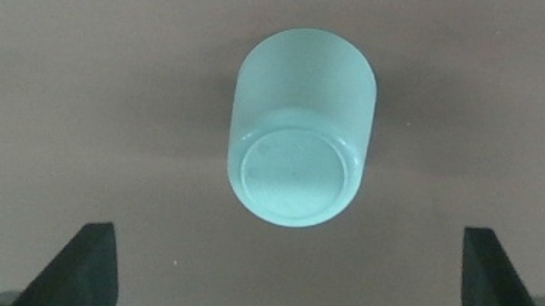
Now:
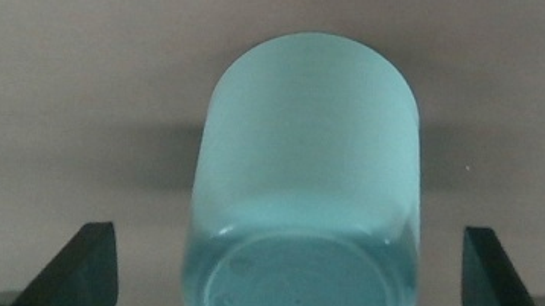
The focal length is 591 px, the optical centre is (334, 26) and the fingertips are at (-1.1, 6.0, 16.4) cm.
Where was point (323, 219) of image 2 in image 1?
[313, 124]
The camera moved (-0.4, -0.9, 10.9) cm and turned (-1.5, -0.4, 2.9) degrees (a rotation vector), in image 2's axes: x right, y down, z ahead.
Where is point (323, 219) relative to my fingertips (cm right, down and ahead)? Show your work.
Same point in image 1: (313, 124)
Lens distortion: small
Without the rotation = (313, 124) rotated by (1.5, 0.4, -2.9) degrees = (322, 109)
Disparity in y = 109 − 219 = -110 px
Pixels from centre = 109 − 26 = 83 px
Depth = (focal length × move down − pixels from centre × move ahead) ÷ disparity = (591 × (-0.9) − 83 × 10.9) ÷ (-110) = (-531.9 − 904.7) ÷ (-110) = -1436.6 ÷ (-110) = 13.1 cm
Right of the camera = (x − centre x) × depth ÷ focal length = (323 − 334) × 13.1 ÷ 591 = -0.2 cm
Down from the camera = (y − centre y) × depth ÷ focal length = (219 − 26) × 13.1 ÷ 591 = 4.3 cm
Offset = (right, down, depth) − fingertips = (-0.2, 4.3, 13.1) − (-1.1, 6.0, 16.4) = (0.9, -1.7, -3.3) cm
Would closing now pinch that exact spot? no
